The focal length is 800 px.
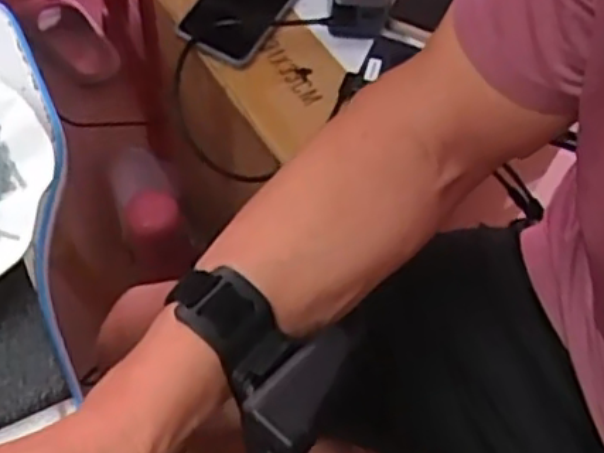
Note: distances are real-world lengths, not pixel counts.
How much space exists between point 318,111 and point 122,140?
49.9 cm

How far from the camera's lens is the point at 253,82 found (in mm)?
735

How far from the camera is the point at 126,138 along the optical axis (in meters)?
1.14

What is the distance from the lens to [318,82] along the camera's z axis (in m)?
0.73

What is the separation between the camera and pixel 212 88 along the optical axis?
0.74 meters

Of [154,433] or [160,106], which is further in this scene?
[160,106]

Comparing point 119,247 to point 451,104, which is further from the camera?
point 119,247

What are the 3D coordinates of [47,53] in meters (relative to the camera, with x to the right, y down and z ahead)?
(-0.403, -0.274, 1.256)

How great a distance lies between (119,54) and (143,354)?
1.03 metres

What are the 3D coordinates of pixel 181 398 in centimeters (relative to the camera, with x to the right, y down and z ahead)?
(-5.3, 7.6, 35.9)

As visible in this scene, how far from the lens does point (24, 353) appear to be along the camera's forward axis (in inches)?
15.38

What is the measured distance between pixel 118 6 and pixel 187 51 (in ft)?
1.94

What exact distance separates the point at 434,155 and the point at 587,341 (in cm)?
16.1

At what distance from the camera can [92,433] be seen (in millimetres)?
339

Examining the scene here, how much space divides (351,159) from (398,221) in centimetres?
4.1

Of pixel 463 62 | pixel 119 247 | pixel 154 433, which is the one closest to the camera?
pixel 154 433

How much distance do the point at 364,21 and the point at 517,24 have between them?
0.39m

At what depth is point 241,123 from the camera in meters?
0.74

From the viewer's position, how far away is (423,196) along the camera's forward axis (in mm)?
422

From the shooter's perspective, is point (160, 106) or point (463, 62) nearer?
point (463, 62)

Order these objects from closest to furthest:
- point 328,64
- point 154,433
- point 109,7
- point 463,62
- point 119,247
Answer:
1. point 154,433
2. point 463,62
3. point 328,64
4. point 119,247
5. point 109,7

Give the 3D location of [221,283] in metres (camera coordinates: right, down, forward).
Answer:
(-0.038, 0.027, 0.380)

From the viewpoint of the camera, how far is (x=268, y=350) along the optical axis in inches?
15.00
